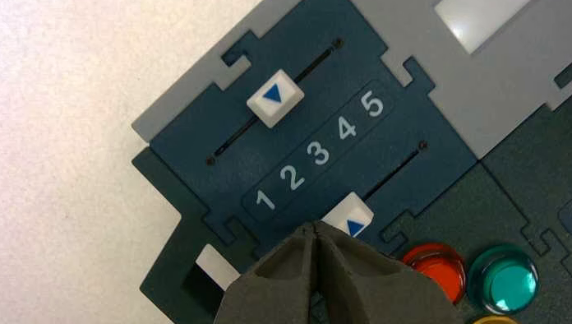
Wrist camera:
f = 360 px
The spot at x=115, y=296 from the bottom slider at x=350, y=217, distance? No need to be exact. -> 19 cm.
The spot at x=209, y=170 from the spot at x=350, y=164, distance? No need to be exact. -> 6 cm.
The spot at x=468, y=293 from the spot at x=276, y=271, distance? No need to be exact. -> 11 cm.
